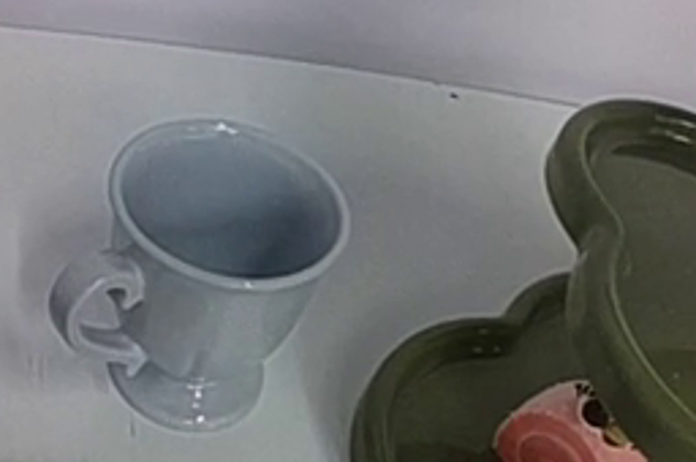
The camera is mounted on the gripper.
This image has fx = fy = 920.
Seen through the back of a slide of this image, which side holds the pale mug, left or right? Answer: right
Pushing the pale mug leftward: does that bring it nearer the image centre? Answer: no
